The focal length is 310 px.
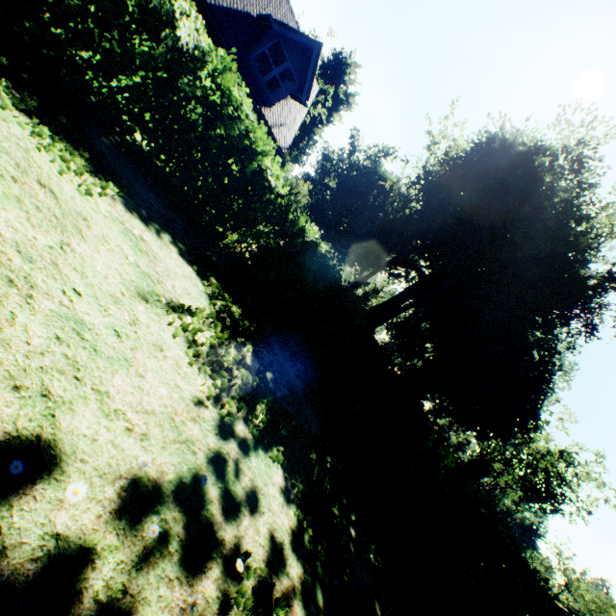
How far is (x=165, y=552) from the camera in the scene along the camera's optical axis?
195 centimetres

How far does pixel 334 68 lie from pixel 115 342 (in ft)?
180

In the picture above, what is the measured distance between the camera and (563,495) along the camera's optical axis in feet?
163

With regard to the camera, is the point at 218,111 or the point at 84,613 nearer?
the point at 84,613

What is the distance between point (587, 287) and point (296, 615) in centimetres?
3161

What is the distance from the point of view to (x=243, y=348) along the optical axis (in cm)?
529

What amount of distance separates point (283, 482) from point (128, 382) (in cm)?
243

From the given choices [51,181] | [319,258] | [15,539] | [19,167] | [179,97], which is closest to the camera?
[15,539]

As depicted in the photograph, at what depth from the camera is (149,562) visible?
1830 millimetres

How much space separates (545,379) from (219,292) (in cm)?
4099

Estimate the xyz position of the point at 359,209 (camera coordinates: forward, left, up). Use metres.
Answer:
(59.56, -9.96, 19.08)

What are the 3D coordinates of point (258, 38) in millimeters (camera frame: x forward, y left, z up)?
(13773, 2217, 12073)

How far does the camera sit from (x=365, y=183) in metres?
58.5

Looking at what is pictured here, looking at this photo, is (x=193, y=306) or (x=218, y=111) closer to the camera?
(x=193, y=306)

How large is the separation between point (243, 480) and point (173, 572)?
1.24m

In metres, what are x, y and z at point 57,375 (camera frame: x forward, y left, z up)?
(1.96, 1.60, -0.43)

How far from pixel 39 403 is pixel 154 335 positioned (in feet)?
4.58

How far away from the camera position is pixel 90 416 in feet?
6.60

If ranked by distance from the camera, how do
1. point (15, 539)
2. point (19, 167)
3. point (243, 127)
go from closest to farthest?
1. point (15, 539)
2. point (19, 167)
3. point (243, 127)

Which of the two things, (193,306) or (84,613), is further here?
(193,306)

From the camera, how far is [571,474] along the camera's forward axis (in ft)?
154

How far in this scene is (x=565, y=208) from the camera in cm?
1881

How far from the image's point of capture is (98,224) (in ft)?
11.1
